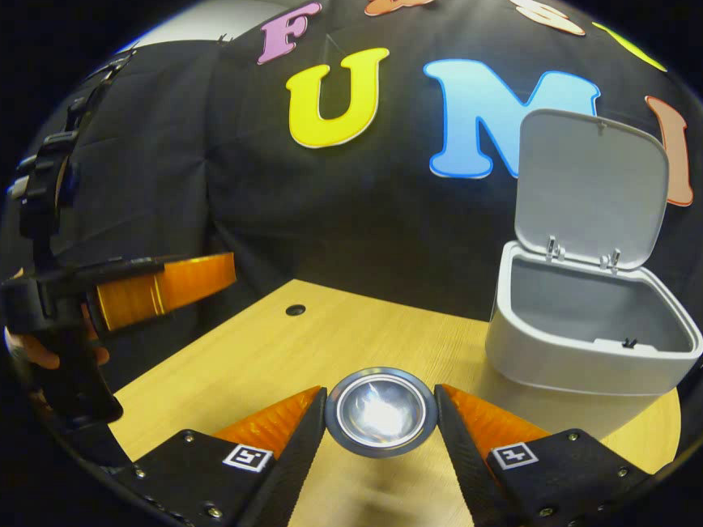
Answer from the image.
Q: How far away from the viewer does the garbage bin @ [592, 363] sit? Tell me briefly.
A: In camera coordinates, the garbage bin @ [592, 363] has a depth of 9.8cm.
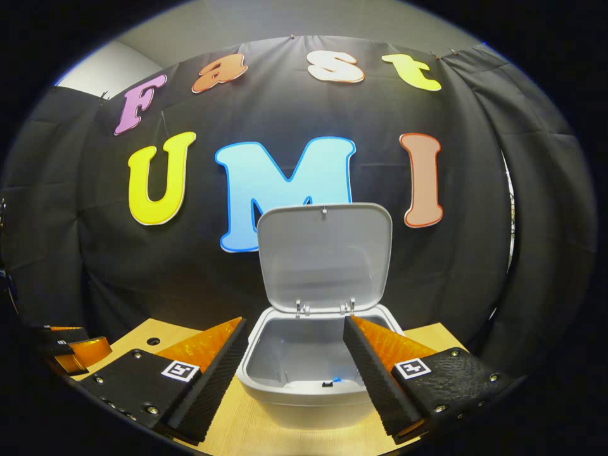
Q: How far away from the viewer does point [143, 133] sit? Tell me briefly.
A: In camera coordinates, point [143, 133] has a depth of 45.0cm.
